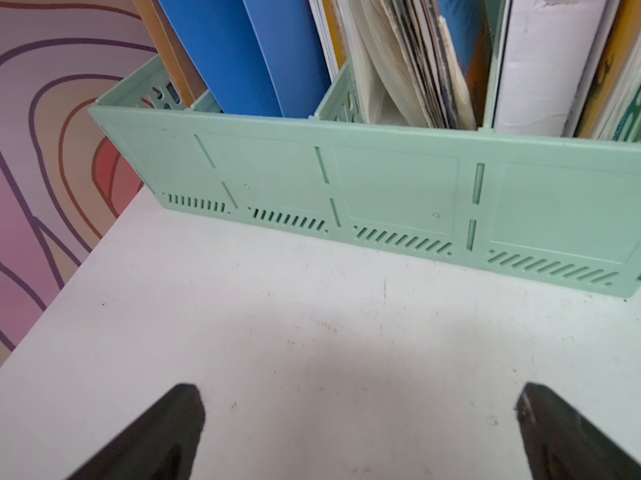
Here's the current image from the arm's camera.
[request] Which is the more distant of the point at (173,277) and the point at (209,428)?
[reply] Comparing the point at (209,428) and the point at (173,277), the more distant object is the point at (173,277).
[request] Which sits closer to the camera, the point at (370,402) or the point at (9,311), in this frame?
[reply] Between the point at (370,402) and the point at (9,311), the one more in the foreground is the point at (370,402).
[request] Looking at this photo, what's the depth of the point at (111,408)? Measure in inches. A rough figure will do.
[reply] The picture puts the point at (111,408) at a depth of 8 inches.
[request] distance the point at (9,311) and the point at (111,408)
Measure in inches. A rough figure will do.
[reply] Straight-line distance, the point at (9,311) to the point at (111,408): 6 inches.
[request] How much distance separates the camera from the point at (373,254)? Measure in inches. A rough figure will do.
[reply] In camera coordinates, the point at (373,254) has a depth of 9 inches.
